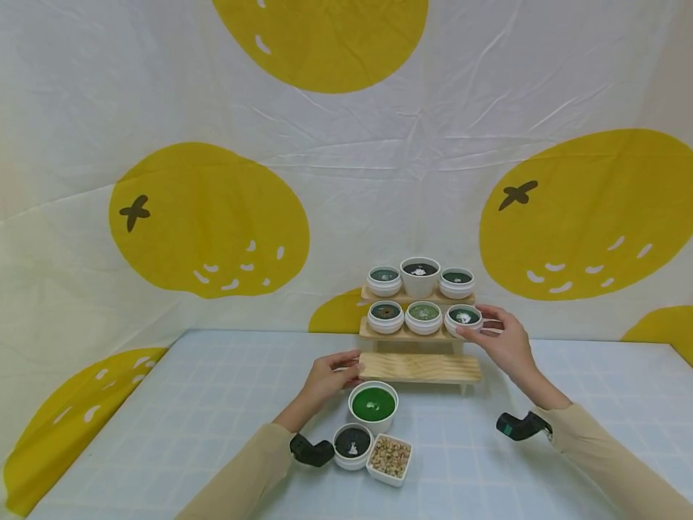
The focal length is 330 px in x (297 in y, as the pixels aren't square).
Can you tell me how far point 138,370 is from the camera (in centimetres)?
64.8

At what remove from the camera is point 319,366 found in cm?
54.3

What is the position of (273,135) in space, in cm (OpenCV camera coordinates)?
(-10.5, -19.9, 49.2)

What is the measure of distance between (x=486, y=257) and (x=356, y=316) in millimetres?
289

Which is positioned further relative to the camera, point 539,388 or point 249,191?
point 249,191

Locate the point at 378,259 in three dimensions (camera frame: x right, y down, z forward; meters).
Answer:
(0.059, -0.001, 0.605)

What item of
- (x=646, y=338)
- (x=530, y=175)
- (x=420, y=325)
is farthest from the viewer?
(x=646, y=338)

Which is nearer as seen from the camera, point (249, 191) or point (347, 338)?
point (249, 191)

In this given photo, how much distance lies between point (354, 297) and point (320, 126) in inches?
13.86

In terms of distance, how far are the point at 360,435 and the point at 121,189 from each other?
53.7cm

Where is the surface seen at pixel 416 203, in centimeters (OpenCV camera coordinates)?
(11.5, -10.1, 53.5)

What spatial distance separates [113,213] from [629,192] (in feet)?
2.537

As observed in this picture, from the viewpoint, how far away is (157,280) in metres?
0.650

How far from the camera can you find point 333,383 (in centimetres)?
50.2

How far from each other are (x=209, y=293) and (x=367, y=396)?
0.379 metres

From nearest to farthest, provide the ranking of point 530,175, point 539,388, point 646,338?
1. point 539,388
2. point 530,175
3. point 646,338

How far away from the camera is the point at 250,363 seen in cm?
67.1

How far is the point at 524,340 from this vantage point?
0.465m

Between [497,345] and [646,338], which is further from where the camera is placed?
[646,338]

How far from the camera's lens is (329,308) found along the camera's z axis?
0.688 metres

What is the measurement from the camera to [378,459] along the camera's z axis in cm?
43.9

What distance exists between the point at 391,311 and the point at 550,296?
0.303 metres

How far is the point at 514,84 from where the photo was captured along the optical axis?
414 millimetres
